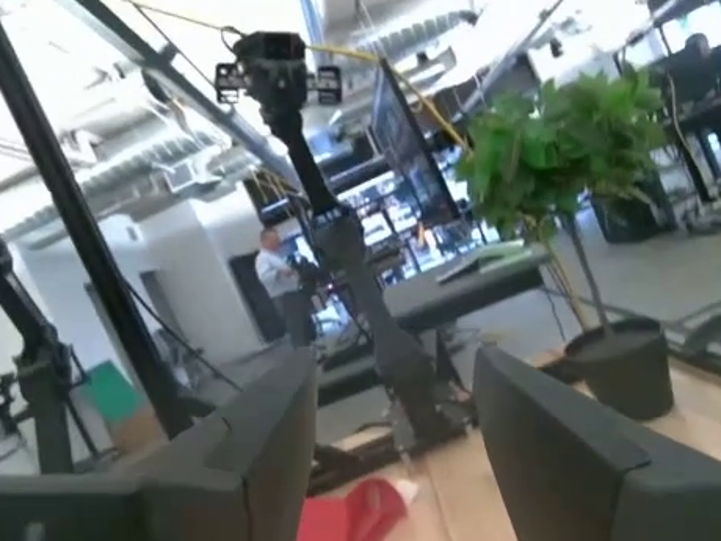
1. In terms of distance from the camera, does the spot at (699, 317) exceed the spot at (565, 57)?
No.
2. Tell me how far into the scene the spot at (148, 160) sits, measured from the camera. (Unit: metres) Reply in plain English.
Its depth is about 4.96 m.
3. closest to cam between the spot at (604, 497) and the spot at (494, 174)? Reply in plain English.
The spot at (604, 497) is in front.
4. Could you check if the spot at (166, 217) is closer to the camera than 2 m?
No.
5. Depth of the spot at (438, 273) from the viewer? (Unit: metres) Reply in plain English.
Roughly 1.42 m.
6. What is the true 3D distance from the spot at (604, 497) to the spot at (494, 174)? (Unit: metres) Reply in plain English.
~0.52 m
